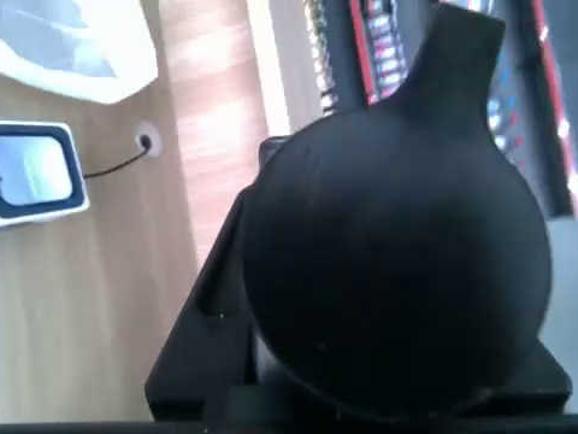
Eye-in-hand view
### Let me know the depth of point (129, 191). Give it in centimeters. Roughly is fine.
57 centimeters

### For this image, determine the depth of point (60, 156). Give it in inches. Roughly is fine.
16 inches

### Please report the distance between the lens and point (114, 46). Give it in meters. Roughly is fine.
0.50 meters

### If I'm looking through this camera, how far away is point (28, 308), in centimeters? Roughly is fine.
41 centimeters

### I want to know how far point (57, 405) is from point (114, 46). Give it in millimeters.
426 millimeters

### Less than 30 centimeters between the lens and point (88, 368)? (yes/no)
no

